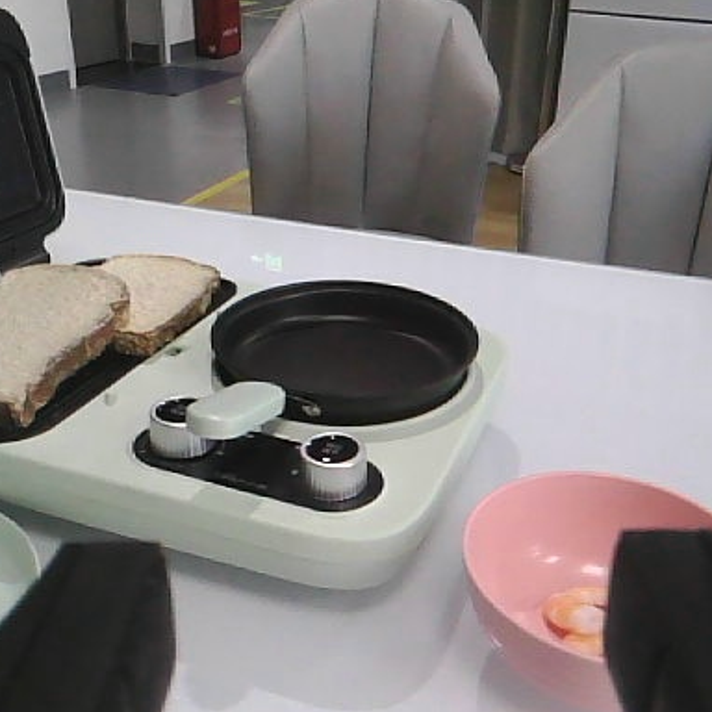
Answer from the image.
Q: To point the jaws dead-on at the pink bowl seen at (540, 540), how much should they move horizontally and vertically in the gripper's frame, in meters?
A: 0.079 m to the right, 0.172 m down
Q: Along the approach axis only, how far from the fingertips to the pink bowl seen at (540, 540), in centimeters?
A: 29.0 cm
